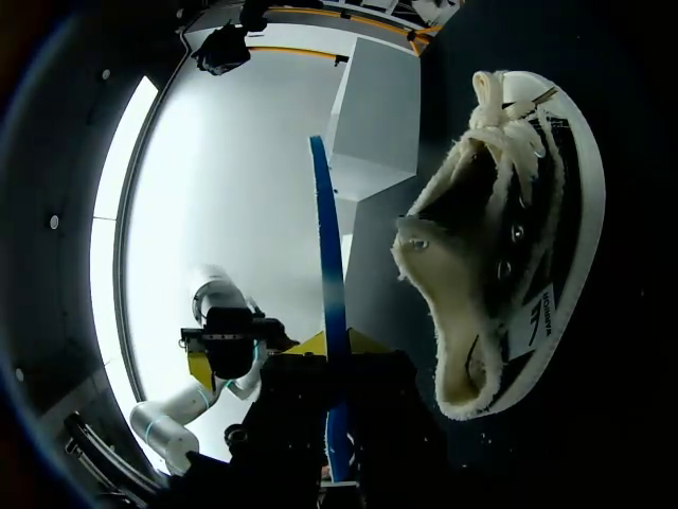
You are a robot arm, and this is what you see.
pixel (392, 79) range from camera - 313 millimetres
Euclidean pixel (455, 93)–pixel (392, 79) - 145 millimetres
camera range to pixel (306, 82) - 1383 millimetres
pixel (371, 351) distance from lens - 88 millimetres
